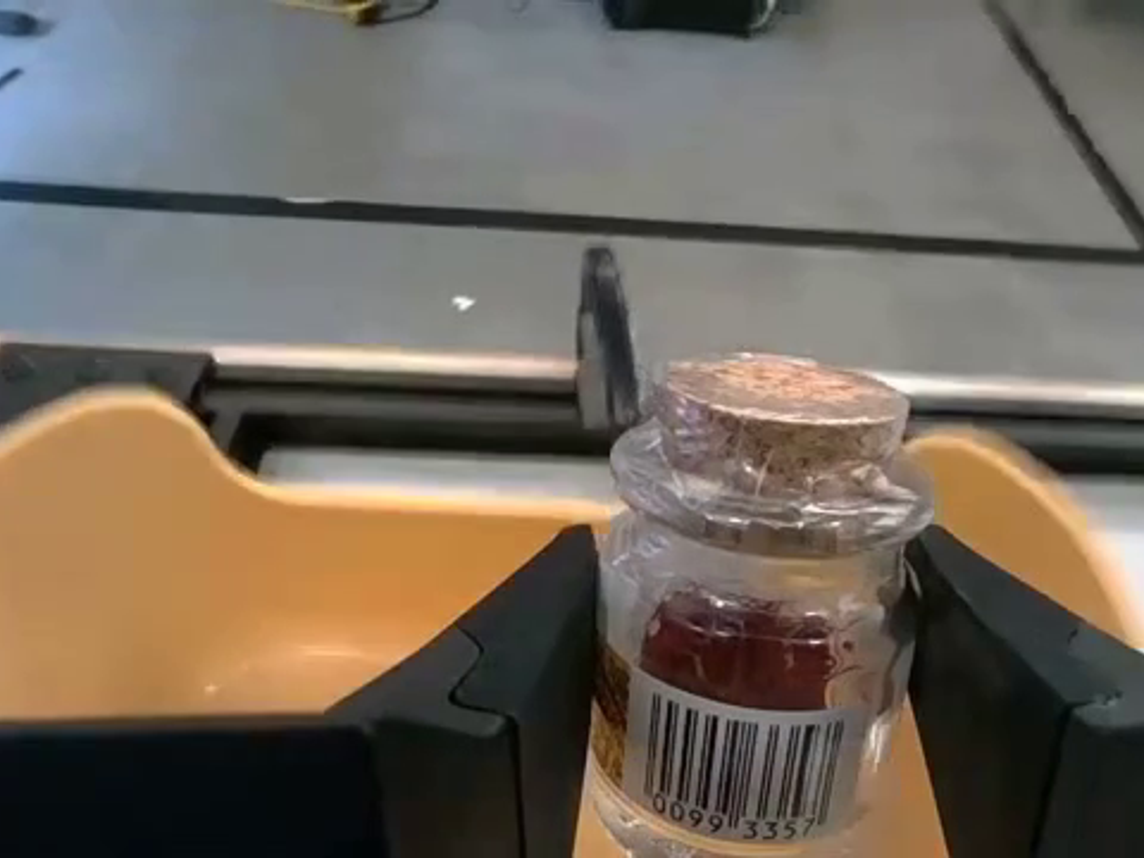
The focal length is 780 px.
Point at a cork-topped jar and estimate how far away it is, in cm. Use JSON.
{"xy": [751, 606], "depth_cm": 7.7}
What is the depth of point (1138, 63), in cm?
257.6
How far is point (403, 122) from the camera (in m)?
1.969
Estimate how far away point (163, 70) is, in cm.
204.6
